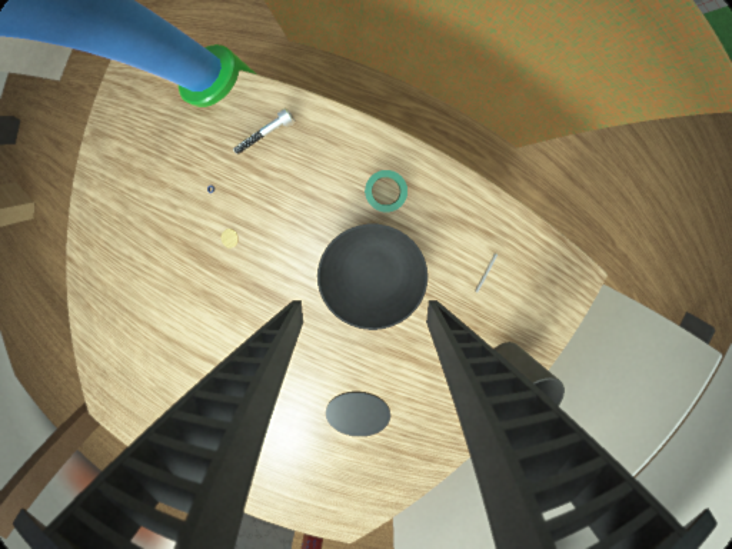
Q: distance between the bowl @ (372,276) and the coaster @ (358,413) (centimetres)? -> 22.7
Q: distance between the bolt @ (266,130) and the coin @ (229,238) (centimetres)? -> 14.4
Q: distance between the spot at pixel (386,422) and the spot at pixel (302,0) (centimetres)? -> 99.6
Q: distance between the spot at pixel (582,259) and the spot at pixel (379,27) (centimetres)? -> 71.2
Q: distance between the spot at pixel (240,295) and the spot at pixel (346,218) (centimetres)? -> 17.9
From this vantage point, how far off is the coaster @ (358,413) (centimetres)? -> 40.5
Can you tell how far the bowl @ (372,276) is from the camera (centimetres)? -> 34.0
